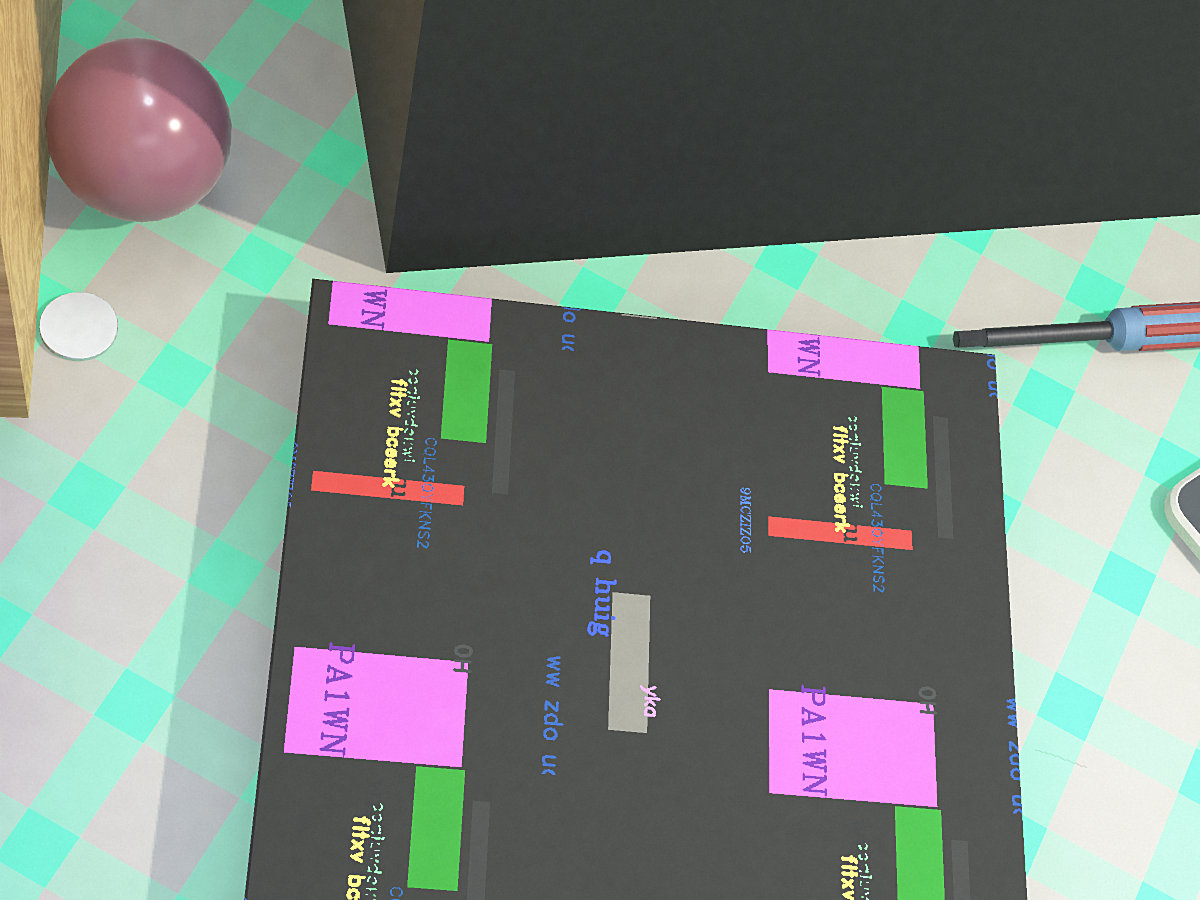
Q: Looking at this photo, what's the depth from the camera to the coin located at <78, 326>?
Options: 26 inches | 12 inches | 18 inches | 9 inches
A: 26 inches
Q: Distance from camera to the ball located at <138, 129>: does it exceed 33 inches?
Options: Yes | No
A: No
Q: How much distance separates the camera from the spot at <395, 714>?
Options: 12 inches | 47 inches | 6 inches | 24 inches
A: 24 inches
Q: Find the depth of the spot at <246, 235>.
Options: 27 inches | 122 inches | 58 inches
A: 27 inches
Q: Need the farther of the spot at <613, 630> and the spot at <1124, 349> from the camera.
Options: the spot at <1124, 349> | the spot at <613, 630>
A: the spot at <1124, 349>
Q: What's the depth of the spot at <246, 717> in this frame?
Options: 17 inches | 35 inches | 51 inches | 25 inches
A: 25 inches
